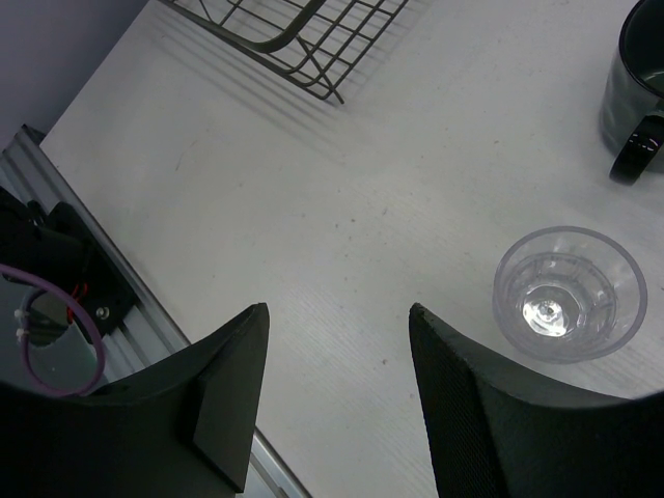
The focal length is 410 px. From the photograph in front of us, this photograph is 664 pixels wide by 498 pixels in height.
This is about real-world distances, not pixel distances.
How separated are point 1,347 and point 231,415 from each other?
553 millimetres

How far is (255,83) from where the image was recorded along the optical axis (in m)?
0.45

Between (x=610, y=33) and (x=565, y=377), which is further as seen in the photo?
(x=610, y=33)

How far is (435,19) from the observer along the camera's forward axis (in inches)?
15.01

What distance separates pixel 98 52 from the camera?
1.975 ft

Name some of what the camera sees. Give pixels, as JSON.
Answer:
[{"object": "small clear tumbler", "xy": [570, 294]}]

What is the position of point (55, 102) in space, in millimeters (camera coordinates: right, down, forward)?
(-427, -230, 604)

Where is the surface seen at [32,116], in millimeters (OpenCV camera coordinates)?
(-455, -205, 595)

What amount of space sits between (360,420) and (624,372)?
18.1cm

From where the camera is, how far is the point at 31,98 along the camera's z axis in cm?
58.1

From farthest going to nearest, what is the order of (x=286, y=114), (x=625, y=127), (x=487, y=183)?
(x=286, y=114)
(x=487, y=183)
(x=625, y=127)

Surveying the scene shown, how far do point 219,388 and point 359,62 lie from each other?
1.258ft

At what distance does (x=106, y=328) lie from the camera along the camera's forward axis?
41.8cm

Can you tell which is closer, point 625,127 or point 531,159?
point 625,127

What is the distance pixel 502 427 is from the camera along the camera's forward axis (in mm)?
62

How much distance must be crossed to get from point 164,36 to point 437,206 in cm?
44.8

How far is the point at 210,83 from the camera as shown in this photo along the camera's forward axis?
1.561 ft

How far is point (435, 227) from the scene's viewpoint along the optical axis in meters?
0.33
